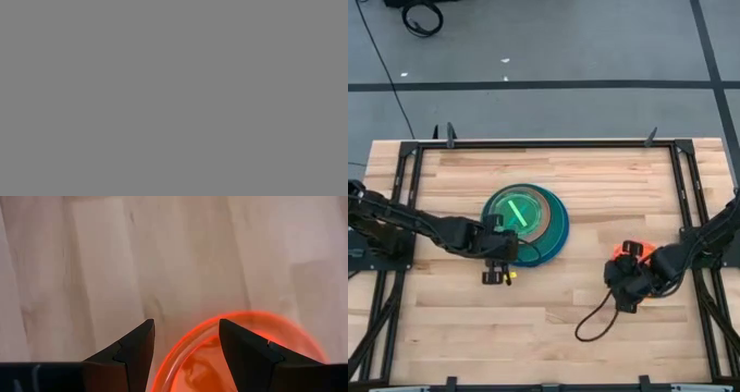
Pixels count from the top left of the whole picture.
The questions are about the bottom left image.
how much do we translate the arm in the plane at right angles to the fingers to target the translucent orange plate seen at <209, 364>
2.0 centimetres to the right, 4.9 centimetres down

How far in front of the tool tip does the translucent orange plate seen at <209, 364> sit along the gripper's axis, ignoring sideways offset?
1.9 centimetres

